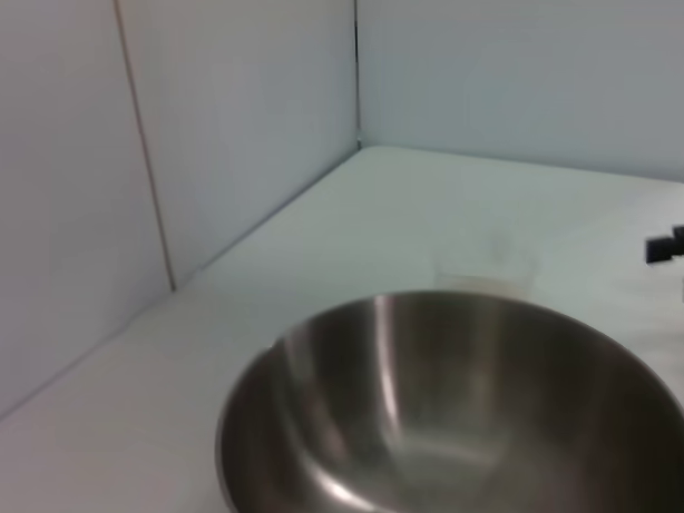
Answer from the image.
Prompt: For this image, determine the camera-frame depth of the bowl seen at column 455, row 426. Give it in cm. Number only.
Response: 42.7

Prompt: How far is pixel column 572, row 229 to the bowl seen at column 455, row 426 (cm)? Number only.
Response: 30.6

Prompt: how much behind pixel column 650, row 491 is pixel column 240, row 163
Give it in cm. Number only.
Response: 32.1

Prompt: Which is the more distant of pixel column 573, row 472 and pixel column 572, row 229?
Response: pixel column 572, row 229

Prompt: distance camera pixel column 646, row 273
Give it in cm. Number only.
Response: 58.4

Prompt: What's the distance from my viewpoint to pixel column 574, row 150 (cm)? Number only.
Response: 78.4

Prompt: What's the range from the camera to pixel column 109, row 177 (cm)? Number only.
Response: 50.4

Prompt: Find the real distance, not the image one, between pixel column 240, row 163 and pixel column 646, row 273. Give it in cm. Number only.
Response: 37.6

